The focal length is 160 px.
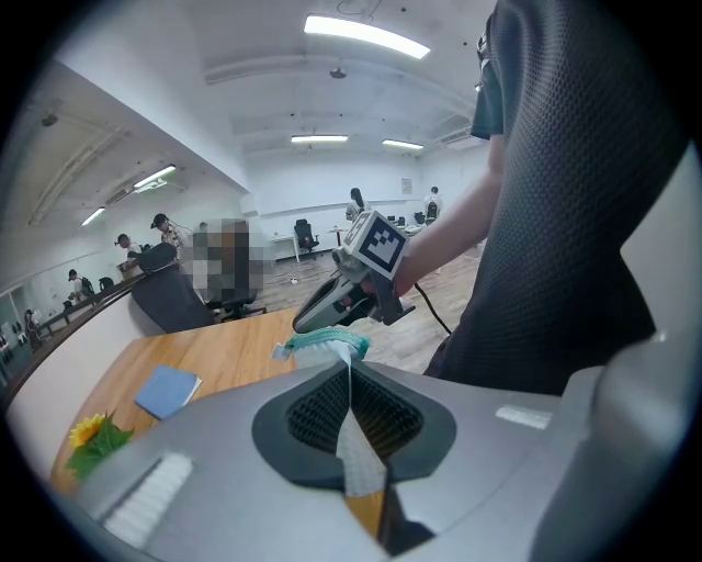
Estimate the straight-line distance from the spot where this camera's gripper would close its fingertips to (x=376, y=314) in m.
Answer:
0.137

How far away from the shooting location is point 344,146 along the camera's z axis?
3.785 meters

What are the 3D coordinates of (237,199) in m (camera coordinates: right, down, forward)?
(-2.867, -2.060, 3.493)

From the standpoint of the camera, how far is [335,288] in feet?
0.748

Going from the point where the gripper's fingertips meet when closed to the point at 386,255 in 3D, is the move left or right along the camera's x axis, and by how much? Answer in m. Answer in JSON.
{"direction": "right", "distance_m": 0.037}

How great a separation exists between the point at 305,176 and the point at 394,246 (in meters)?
4.749

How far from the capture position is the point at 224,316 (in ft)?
5.494

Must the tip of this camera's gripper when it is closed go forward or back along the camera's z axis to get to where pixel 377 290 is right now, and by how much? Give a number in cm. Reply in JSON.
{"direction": "forward", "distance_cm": 9.1}

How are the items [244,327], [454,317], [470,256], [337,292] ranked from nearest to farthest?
[337,292], [244,327], [454,317], [470,256]

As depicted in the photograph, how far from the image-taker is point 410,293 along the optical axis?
2187 millimetres

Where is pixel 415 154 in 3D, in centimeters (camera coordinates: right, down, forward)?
(211.8, -411.6, 444.2)

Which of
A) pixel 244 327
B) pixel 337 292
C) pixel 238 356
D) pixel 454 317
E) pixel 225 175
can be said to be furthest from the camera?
pixel 225 175

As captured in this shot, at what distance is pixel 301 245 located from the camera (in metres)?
4.432

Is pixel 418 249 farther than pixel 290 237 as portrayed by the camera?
No

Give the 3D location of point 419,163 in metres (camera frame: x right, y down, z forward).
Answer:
(2.326, -3.938, 4.649)

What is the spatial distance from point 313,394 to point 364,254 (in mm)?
151

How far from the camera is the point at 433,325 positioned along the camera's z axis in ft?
5.045

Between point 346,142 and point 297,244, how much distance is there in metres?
3.051

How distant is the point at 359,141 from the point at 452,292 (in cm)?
426.0

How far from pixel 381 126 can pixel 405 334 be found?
434.3cm

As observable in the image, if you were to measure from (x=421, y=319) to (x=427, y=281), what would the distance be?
103.6 cm

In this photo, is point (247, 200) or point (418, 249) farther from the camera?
point (247, 200)

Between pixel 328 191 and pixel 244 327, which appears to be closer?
pixel 244 327

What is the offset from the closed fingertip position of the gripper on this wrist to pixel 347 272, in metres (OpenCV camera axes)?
(-0.012, -0.064, 0.119)

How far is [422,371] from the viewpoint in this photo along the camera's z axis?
42.83 inches

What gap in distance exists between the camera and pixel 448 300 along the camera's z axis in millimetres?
1924

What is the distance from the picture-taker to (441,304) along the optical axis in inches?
73.35
